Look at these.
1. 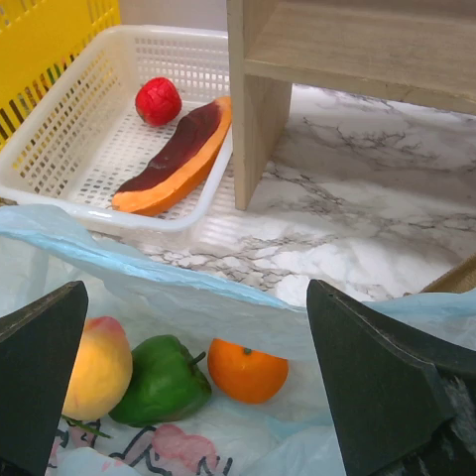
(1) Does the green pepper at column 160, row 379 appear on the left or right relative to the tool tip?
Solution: left
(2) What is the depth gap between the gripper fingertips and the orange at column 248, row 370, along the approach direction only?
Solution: ~2.1 in
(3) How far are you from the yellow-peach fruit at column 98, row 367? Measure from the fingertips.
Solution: ~7.7 in
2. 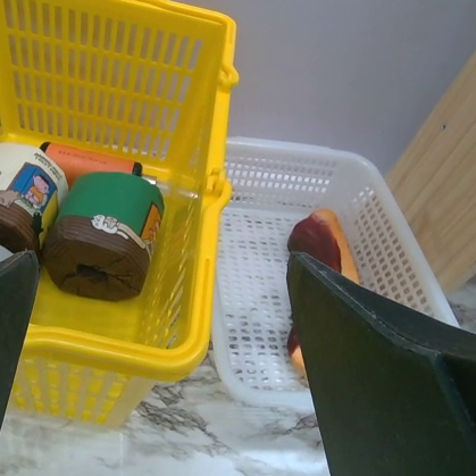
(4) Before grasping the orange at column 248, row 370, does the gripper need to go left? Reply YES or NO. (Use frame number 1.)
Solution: NO
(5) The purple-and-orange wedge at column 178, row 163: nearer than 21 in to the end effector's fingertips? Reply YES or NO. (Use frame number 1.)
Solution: YES
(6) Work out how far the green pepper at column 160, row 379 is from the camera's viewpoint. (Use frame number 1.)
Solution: ~13.3 in
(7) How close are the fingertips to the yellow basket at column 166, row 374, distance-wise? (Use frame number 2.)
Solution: ~4.4 in
